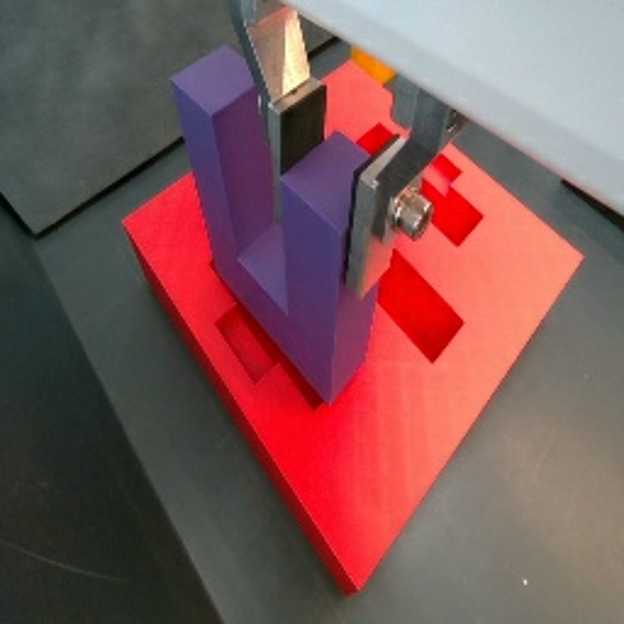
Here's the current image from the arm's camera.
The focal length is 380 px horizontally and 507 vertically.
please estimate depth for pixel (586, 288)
Approx. 0.320 m.

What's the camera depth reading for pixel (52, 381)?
Approx. 0.222 m.

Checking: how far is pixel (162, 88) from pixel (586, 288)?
Approx. 0.403 m.

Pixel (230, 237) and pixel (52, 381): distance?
Approx. 0.126 m.

